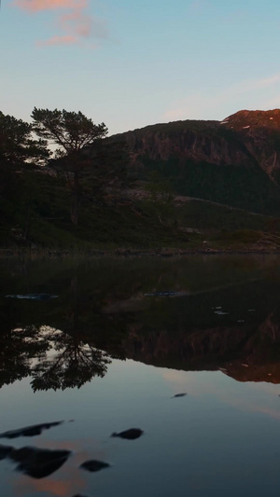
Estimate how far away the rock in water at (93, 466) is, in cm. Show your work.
Edge pixels: (79, 467), (109, 464)
Physical span ~ 33.1 cm
Span in the image = sqrt((109 - 79)**2 + (467 - 464)**2) = 30 px
Focal length ~ 540 px
Depth = focal length * physical span / span in the image = 540 * 33.1 / 30 = 595.8 cm
